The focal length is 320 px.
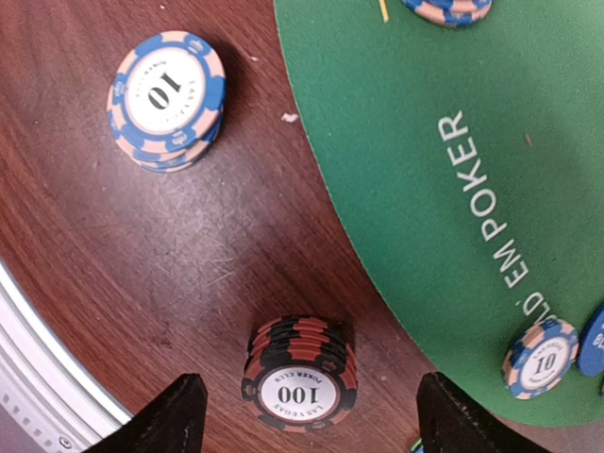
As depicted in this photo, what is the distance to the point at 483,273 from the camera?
107mm

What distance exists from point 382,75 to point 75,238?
0.134 meters

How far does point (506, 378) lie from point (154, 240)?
0.155 m

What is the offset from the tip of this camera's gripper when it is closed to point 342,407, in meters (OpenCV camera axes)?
(0.011, 0.009, 0.006)

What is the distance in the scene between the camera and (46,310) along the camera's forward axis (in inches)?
4.68

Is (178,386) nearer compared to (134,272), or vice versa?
(178,386)

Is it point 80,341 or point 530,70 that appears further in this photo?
point 80,341

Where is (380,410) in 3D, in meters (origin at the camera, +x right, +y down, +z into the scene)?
(0.033, 0.082, 0.123)

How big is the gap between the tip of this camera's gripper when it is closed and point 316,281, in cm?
3.9

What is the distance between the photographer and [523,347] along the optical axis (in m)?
0.104

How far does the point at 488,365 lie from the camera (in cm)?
11.5

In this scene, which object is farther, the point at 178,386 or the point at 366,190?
the point at 366,190

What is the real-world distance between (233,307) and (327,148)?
0.066 meters

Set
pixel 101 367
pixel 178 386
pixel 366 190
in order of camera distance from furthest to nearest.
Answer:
pixel 101 367 → pixel 366 190 → pixel 178 386

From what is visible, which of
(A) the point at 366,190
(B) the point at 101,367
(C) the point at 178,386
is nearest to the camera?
(C) the point at 178,386

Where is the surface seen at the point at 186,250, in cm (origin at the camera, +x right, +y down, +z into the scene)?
(-4.3, 0.9, 11.0)

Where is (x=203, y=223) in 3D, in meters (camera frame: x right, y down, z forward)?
(-0.036, 0.000, 0.108)

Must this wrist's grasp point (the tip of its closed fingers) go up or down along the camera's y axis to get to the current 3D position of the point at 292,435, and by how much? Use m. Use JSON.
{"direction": "down", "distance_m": 0.044}

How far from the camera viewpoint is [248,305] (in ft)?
0.373

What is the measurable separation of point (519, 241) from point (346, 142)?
7.6 centimetres

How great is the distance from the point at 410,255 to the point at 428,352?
4.3cm

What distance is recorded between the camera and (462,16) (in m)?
0.081

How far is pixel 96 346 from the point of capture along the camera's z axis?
0.398 ft

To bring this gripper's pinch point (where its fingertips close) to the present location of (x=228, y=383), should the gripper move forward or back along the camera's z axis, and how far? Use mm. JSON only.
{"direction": "forward", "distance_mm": 30}

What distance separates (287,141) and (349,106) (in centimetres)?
2.3

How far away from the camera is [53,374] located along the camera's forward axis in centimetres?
12.6

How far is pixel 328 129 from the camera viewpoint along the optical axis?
0.098 metres
